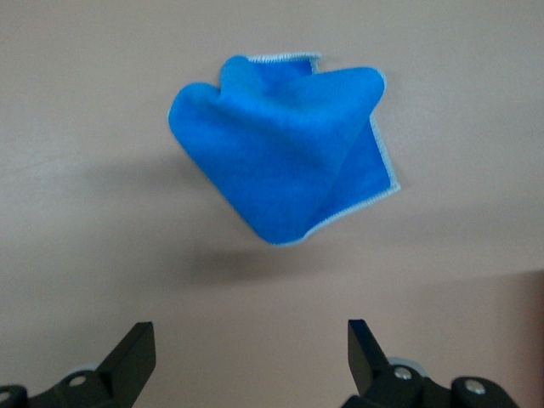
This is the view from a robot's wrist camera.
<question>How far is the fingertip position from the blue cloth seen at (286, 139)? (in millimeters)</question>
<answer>125</answer>
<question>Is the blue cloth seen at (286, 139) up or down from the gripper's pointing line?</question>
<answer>up</answer>
